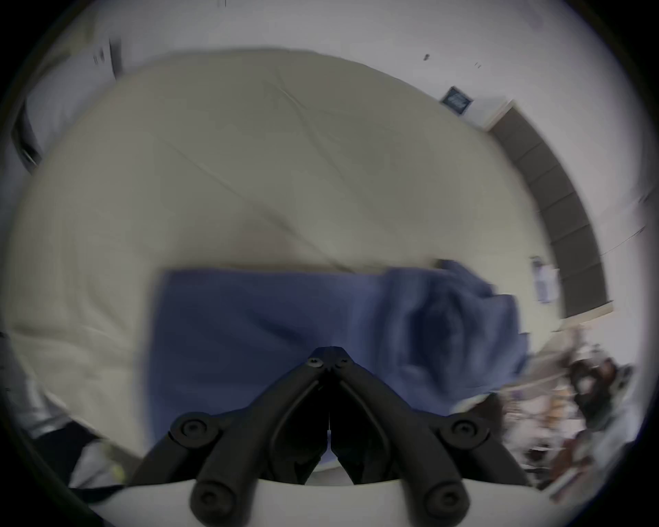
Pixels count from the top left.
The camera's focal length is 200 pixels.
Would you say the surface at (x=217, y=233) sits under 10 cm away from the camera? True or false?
False
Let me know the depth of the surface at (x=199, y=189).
Approx. 14.6 cm
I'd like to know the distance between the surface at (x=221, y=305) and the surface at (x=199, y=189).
Approx. 11.0 cm
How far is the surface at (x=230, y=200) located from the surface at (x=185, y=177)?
Approx. 6.2 cm
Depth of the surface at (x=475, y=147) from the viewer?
Approx. 52.0 cm
